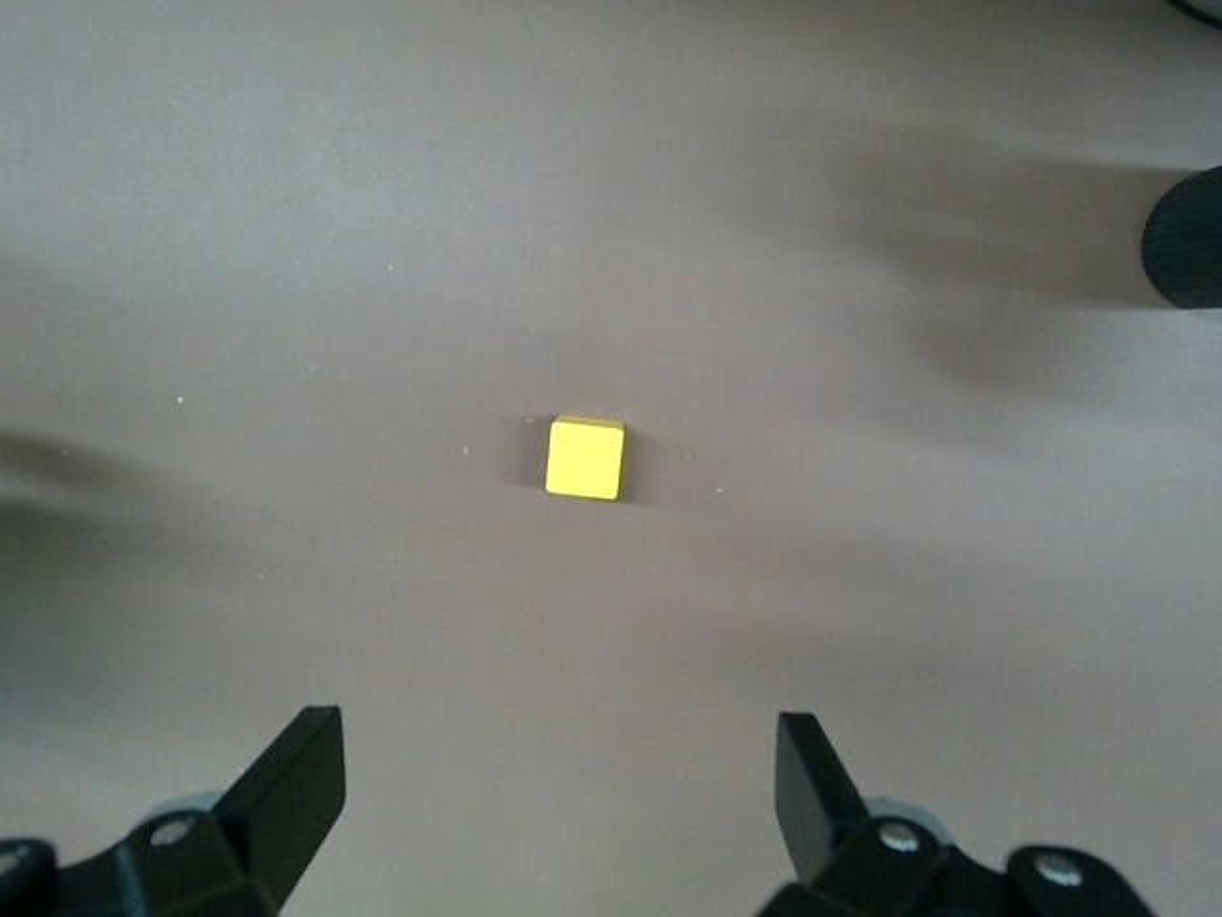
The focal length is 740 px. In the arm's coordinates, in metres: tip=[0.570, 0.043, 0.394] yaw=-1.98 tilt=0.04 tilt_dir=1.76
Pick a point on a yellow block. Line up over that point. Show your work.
Yellow block: at (587, 444)
Where the gripper would land: (610, 479)
Offset right in the image: about -0.015 m
Offset up in the image: about 0.025 m
Image right, in the arm's axes = (cos(yaw), sin(yaw)) = (cos(-1.98), sin(-1.98)) = (-0.398, -0.917)
Image up, in the arm's axes = (-sin(yaw), cos(yaw)) = (0.917, -0.398)
Move = offset right * image right + offset up * image up = -0.015 * (-0.398, -0.917) + 0.025 * (0.917, -0.398) = (0.029, 0.004) m
Target = tip + move = (0.570, 0.043) + (0.029, 0.004) = (0.599, 0.047) m
Length of the move = sqrt(0.029^2 + 0.004^2) = 0.029 m
Lined up to begin with (within 0.02 m)? 0.029 >= 0.02, so no
